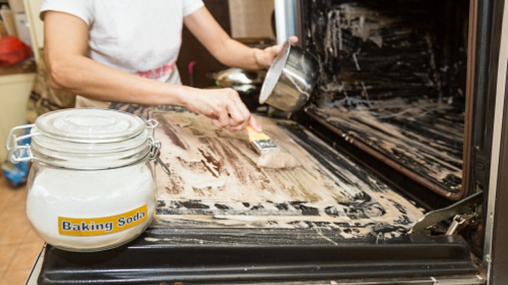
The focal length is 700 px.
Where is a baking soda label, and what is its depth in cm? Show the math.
Pixel: (101, 223)
Opposite edges: (58, 230), (147, 217)
Size in the image = sqrt((147 - 58)^2 + (230 - 217)^2) = 90 px
Real size: about 8.6 cm
Distance from the camera = focal length * real size / size in the image = 700 * 8.6 / 90 = 66.9 cm
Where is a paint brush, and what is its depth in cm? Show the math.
Pixel: (269, 151)
Opposite edges: (245, 129), (290, 168)
Size in the image = sqrt((290 - 245)^2 + (168 - 129)^2) = 60 px
Real size: about 8.1 cm
Distance from the camera = focal length * real size / size in the image = 700 * 8.1 / 60 = 94.5 cm
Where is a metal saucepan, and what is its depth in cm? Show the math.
Pixel: (290, 79)
Opposite edges: (275, 107), (303, 50)
Size in the image = sqrt((303 - 275)^2 + (107 - 50)^2) = 64 px
Real size: about 10.3 cm
Distance from the camera = focal length * real size / size in the image = 700 * 10.3 / 64 = 112.7 cm
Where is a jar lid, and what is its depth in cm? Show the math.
Pixel: (90, 138)
Opposite edges: (32, 138), (149, 139)
Size in the image = sqrt((149 - 32)^2 + (139 - 138)^2) = 117 px
Real size: about 11.2 cm
Distance from the camera = focal length * real size / size in the image = 700 * 11.2 / 117 = 67.0 cm
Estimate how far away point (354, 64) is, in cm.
129.9
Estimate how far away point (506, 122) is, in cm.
72.6
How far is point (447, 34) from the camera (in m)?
1.369
